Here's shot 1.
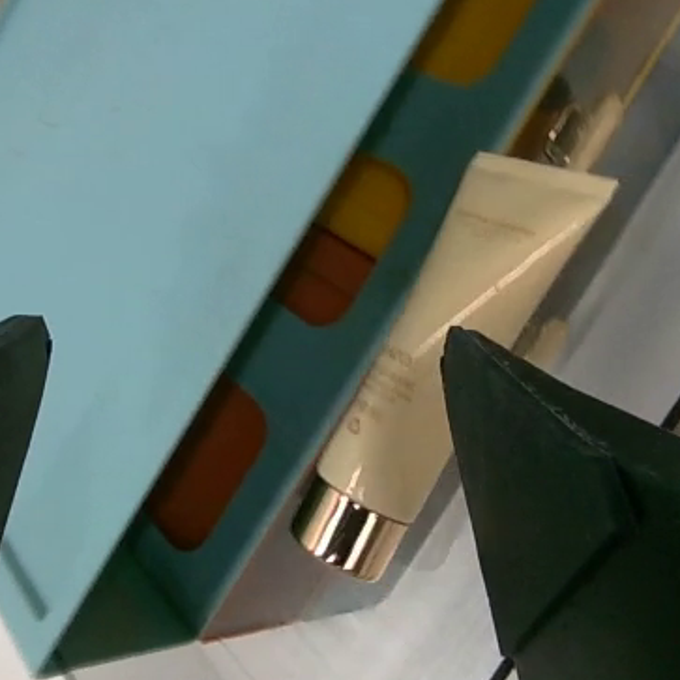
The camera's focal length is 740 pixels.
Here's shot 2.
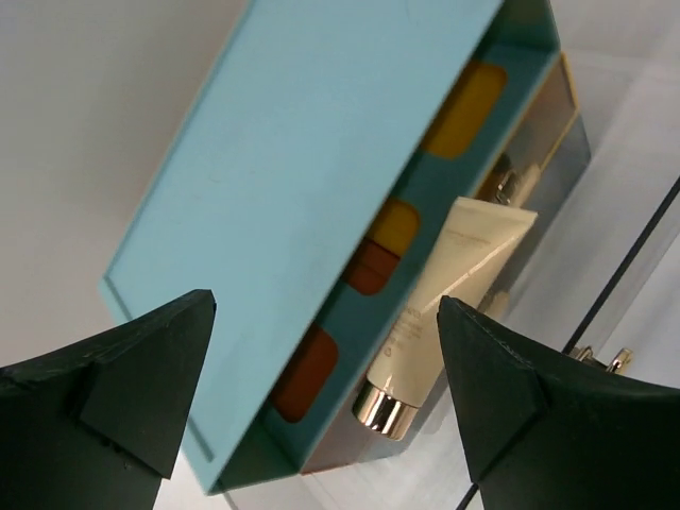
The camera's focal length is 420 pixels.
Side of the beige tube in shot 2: right.
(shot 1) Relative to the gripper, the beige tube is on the right.
